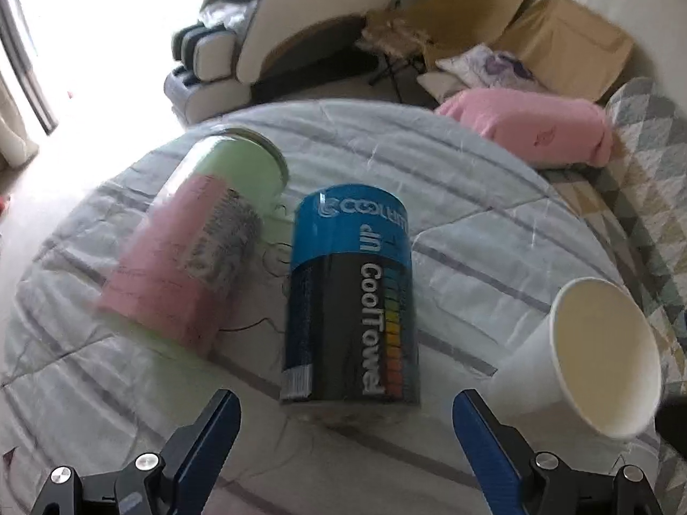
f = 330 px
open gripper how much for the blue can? 0.055 m
